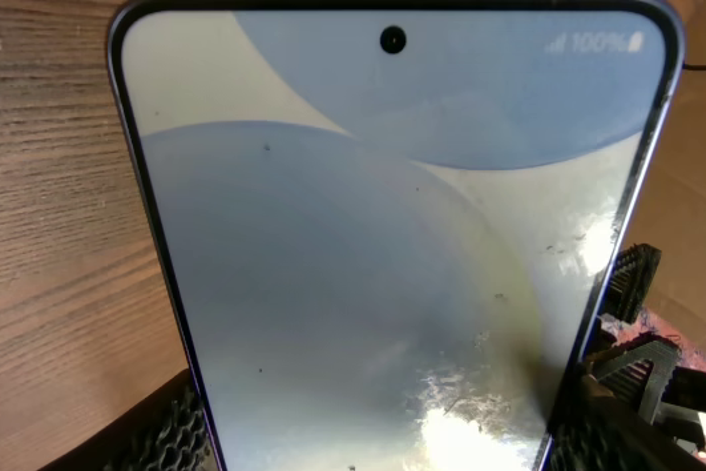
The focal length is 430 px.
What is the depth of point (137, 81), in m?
0.060
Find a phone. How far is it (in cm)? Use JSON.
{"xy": [391, 148], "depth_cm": 6.3}
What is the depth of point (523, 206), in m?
0.066
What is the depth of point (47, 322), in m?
0.202
